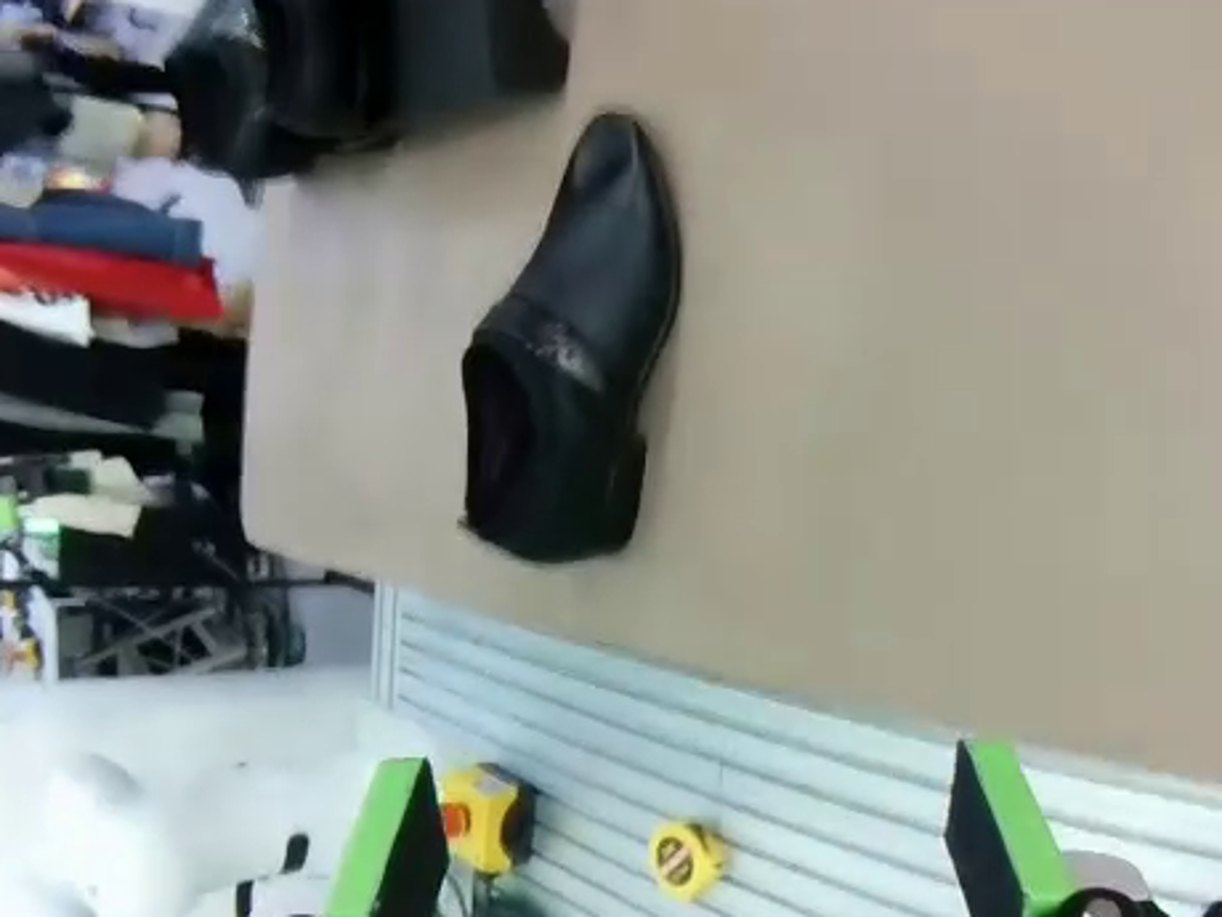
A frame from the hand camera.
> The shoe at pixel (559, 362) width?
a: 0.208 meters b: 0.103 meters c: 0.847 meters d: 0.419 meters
b
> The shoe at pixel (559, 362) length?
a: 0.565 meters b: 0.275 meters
b
